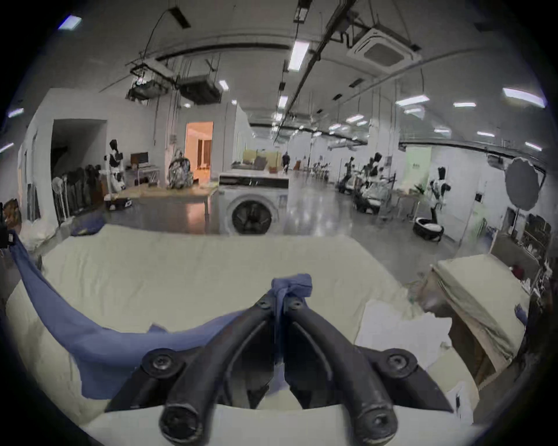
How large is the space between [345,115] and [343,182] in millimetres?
3392

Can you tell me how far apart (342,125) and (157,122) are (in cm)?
768.5

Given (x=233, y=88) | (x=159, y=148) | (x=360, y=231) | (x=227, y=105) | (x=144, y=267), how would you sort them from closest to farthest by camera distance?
(x=144, y=267), (x=360, y=231), (x=159, y=148), (x=227, y=105), (x=233, y=88)

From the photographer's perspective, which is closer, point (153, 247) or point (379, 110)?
point (153, 247)

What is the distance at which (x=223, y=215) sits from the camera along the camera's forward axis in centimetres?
137.4

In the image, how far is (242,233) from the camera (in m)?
1.467

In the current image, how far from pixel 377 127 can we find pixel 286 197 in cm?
606.3

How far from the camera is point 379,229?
9.569 feet

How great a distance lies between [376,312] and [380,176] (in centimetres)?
396.4

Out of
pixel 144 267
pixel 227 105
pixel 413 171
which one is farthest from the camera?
pixel 227 105

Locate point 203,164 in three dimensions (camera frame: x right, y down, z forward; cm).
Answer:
(-293.3, -228.9, 573.4)

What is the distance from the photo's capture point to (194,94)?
3.721m

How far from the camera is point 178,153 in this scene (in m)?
1.168

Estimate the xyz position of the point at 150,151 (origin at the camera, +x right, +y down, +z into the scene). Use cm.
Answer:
(-459.1, -255.9, 435.6)

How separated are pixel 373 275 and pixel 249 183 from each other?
1078mm

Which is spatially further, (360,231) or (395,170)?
(395,170)

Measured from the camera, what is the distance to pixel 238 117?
216.98 inches

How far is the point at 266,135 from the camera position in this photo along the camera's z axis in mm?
6760

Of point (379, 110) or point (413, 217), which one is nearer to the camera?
point (413, 217)

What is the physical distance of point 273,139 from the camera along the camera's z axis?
22.391 ft

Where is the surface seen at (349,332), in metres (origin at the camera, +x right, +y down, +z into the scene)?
(0.201, 0.313, 0.379)

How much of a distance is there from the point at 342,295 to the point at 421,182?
467.2 cm

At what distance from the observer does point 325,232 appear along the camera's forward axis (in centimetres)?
264.2
